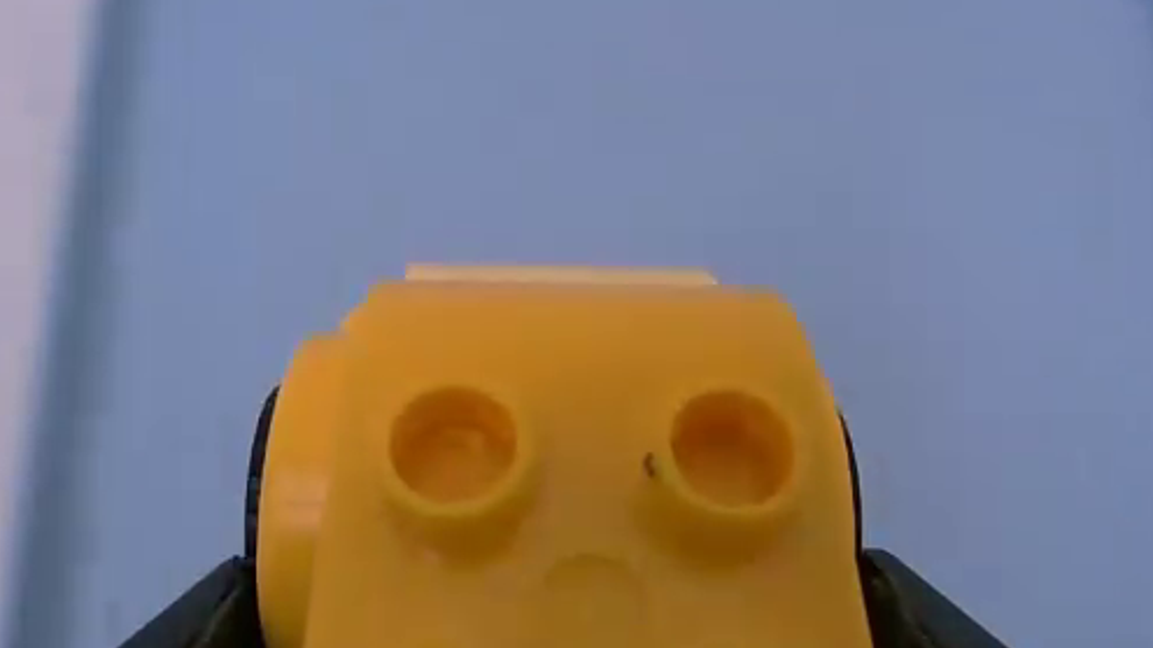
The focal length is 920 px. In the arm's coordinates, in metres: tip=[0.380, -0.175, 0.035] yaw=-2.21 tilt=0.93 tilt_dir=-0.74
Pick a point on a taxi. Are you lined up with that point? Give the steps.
Taxi: at (588, 525)
Spot straight below the gripper: (563, 611)
Gap right in the image ≈ -0.002 m
Gap up in the image ≈ 0.002 m
Image right, in the arm's axes = (cos(yaw), sin(yaw)) = (cos(-2.21), sin(-2.21)) = (-0.597, -0.803)
Image up, in the arm's axes = (-sin(yaw), cos(yaw)) = (0.803, -0.597)
Move = gap right × image right + gap up × image up = -0.002 × (-0.597, -0.803) + 0.002 × (0.803, -0.597) = (0.003, 0.000) m
New position = tip + move = (0.380, -0.175) + (0.003, 0.000) = (0.383, -0.175) m
Distance to move = √(0.003² + 0.000²) = 0.003 m
Lined up (within 0.02 m)? 0.003 < 0.02, so yes
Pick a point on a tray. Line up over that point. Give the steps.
Tray: at (604, 80)
Spot straight below the gripper: (563, 611)
Gap right in the image ≈ 0.019 m
Gap up in the image ≈ 0.127 m
Image right, in the arm's axes = (cos(yaw), sin(yaw)) = (cos(-2.21), sin(-2.21)) = (-0.597, -0.803)
Image up, in the arm's axes = (-sin(yaw), cos(yaw)) = (0.803, -0.597)
Move = gap right × image right + gap up × image up = 0.019 × (-0.597, -0.803) + 0.127 × (0.803, -0.597) = (0.091, -0.091) m
New position = tip + move = (0.380, -0.175) + (0.091, -0.091) = (0.471, -0.266) m
Distance to move = √(0.091² + (-0.091)²) = 0.129 m
Lined up before moving (within 0.02 m)? 0.129 ≥ 0.02, so no
